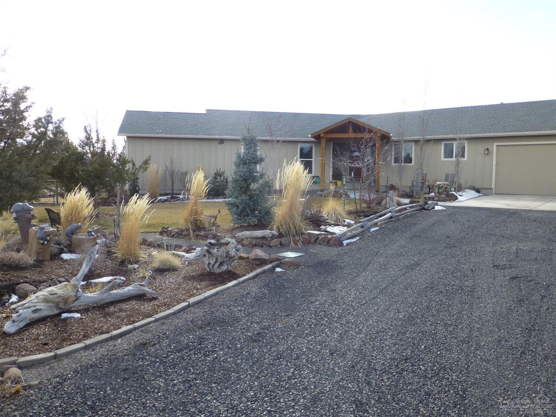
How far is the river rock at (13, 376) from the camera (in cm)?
322.3
